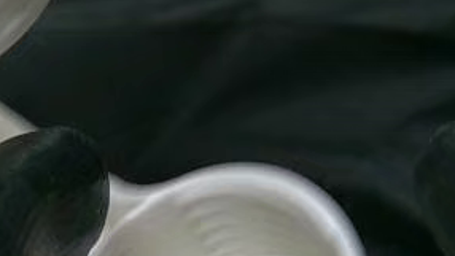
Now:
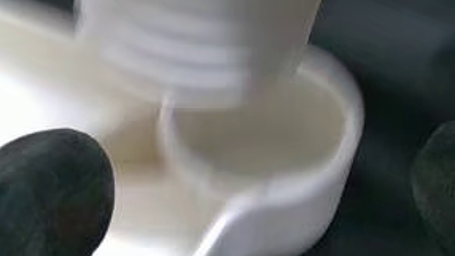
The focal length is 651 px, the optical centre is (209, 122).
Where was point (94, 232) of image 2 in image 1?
on the gripper
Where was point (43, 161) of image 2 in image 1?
on the gripper
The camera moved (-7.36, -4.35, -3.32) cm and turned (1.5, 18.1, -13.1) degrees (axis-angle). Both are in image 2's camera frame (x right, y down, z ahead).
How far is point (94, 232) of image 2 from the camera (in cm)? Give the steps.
Same point in image 1: it moves with the camera, so can't triangulate
Depth by eye ~ 9.4 cm
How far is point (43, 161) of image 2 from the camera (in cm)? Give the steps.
Same point in image 1: it moves with the camera, so can't triangulate
Depth by eye ~ 8.2 cm
